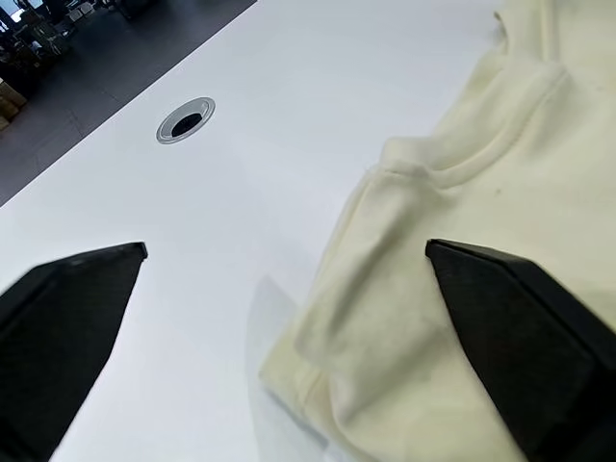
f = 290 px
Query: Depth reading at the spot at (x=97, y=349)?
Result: About 7.6 cm
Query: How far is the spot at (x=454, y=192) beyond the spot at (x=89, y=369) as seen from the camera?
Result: About 5.3 cm
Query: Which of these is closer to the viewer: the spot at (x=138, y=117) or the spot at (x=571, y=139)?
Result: The spot at (x=571, y=139)
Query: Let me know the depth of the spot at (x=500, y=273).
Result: About 6.7 cm
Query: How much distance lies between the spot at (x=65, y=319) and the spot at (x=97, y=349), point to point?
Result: About 1.5 cm
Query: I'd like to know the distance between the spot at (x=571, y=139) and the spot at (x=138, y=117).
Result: About 36.2 cm
